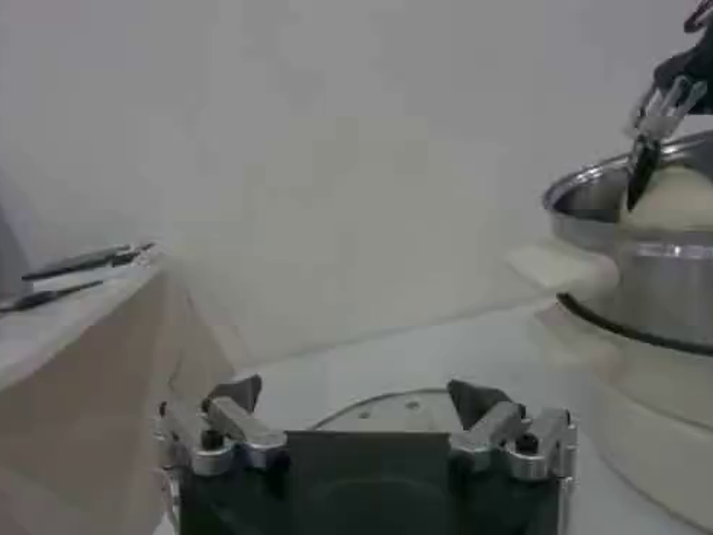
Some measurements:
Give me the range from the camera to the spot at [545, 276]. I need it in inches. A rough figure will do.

12 inches

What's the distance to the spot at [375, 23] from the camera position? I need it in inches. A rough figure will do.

24 inches

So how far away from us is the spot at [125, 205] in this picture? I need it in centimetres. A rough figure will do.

71 centimetres

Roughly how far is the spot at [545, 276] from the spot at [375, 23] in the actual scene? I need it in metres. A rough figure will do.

0.45 metres

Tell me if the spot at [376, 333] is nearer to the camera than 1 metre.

Yes

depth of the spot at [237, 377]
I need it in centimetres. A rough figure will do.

78 centimetres

